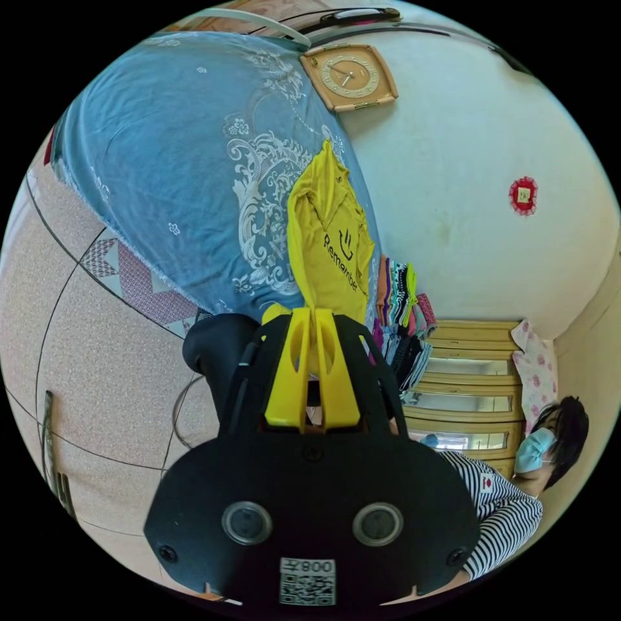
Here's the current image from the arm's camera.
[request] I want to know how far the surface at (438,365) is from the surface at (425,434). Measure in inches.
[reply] It comes to 44 in.
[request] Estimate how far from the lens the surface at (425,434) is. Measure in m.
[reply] It's roughly 2.07 m from the lens.
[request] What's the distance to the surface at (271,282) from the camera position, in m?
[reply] The depth is 0.51 m.
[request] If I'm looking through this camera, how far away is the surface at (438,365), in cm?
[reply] Approximately 248 cm.
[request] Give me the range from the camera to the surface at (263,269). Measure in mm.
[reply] Depth: 474 mm.
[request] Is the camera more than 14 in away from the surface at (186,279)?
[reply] yes
